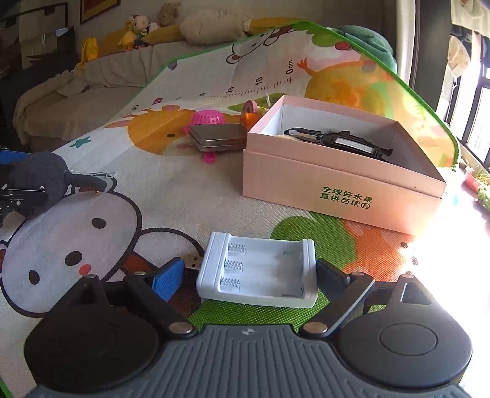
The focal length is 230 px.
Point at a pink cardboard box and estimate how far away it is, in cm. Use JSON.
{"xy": [337, 190], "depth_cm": 19.0}
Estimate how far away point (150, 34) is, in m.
1.110
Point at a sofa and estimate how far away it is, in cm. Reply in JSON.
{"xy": [77, 92], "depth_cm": 137.7}
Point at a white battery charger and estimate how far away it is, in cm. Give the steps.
Pixel: (260, 272)
Edge pixels: (201, 265), (316, 275)
Size in the image = √((316 − 201)² + (275 − 265)²) = 115 px
Actual size ≈ 6.3 cm
Depth = focal length × actual size ÷ size in the image = 230 × 6.3 ÷ 115 = 12.6 cm
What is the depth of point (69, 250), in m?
0.160
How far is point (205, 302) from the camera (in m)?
0.140
